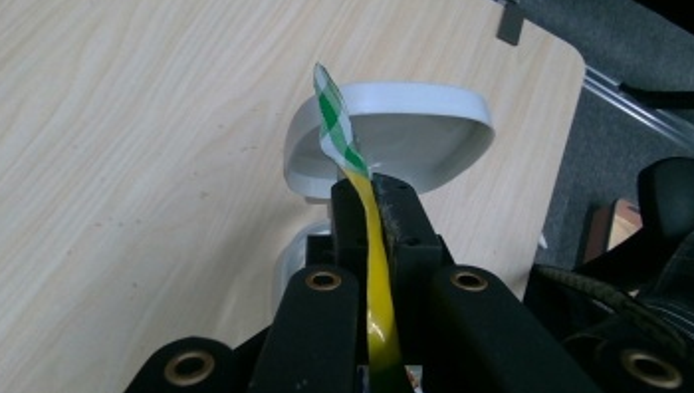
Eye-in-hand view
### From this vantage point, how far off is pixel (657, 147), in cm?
Its depth is about 131.5 centimeters.

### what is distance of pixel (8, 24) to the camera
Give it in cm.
It's 29.1 centimeters away.

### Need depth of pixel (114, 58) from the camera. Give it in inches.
The depth is 11.9 inches.

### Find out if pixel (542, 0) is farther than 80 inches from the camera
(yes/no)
no

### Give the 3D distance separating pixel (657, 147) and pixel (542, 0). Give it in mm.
My estimate is 577 millimeters.

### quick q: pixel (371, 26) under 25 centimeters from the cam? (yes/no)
no

